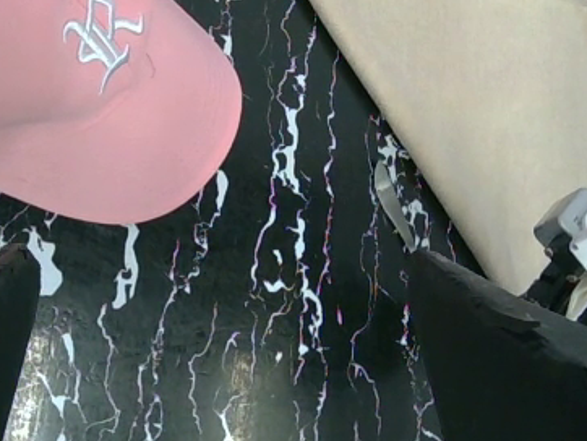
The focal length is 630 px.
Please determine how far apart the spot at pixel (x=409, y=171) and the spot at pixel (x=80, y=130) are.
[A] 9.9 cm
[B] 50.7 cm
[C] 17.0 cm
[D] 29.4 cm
D
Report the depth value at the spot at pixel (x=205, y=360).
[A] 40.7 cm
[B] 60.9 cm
A
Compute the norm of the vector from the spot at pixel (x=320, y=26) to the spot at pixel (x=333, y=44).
1.7 cm
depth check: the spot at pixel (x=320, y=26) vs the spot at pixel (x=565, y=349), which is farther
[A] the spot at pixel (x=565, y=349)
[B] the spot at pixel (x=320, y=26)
B
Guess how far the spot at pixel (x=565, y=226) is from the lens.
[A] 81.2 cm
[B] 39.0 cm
B
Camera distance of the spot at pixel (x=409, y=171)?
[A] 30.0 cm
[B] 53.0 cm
B
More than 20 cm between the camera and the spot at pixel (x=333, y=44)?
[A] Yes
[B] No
A
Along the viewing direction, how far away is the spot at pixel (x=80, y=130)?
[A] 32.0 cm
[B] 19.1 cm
A
